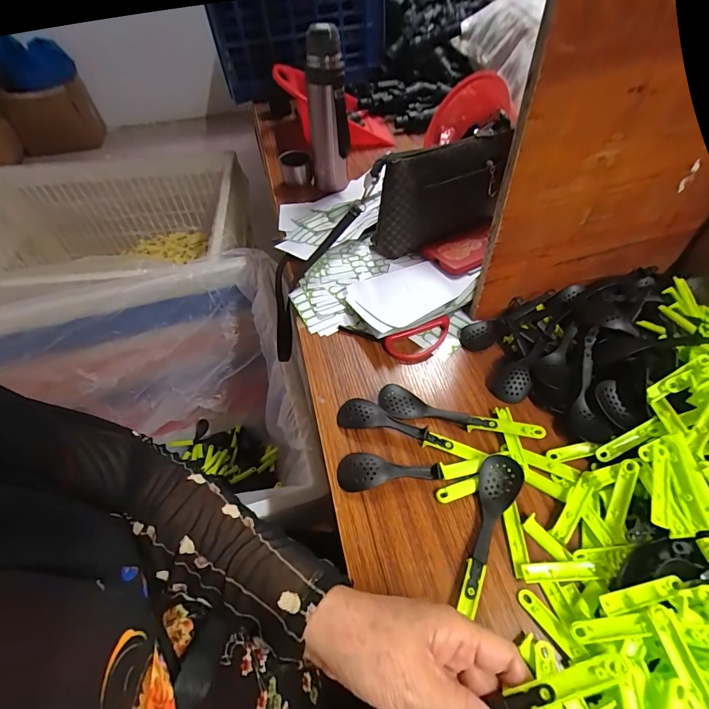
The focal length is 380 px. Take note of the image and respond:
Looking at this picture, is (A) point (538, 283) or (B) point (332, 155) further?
(B) point (332, 155)

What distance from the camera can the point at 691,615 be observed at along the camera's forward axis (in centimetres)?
28.7

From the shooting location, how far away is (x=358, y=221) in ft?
2.069

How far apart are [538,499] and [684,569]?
116 mm

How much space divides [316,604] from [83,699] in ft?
0.408

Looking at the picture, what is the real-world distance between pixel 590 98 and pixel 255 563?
18.72 inches

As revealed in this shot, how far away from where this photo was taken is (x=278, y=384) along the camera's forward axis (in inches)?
29.68

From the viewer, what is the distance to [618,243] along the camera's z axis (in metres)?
0.489

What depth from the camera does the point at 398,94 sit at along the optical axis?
3.099ft

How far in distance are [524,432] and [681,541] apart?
0.146 meters

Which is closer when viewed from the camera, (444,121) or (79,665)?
(79,665)

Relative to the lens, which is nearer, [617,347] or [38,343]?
[617,347]

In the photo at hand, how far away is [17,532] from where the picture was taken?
0.576 feet

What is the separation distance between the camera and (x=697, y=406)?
14.67 inches

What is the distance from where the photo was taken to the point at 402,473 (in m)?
0.387

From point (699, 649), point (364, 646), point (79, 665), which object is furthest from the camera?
point (699, 649)

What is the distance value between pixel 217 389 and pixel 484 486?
78.1 cm

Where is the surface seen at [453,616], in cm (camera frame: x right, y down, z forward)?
(6.5, 17.3, 24.9)

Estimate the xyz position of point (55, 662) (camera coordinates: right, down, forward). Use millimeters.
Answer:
(-134, 137, 168)

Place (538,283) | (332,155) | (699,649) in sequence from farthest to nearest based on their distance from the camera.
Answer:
1. (332,155)
2. (538,283)
3. (699,649)

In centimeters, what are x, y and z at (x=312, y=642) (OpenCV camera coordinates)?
(-2.7, 18.2, 23.8)

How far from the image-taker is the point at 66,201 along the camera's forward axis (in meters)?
1.373

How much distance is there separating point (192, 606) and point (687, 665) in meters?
0.378
